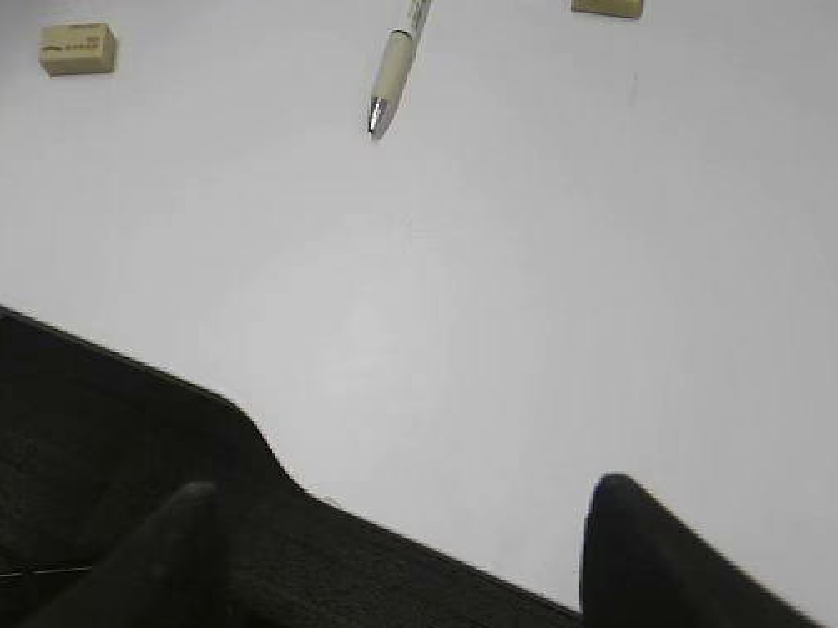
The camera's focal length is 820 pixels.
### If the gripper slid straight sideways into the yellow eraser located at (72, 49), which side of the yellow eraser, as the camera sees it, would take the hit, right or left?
right

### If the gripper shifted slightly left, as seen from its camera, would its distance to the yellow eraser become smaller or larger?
smaller

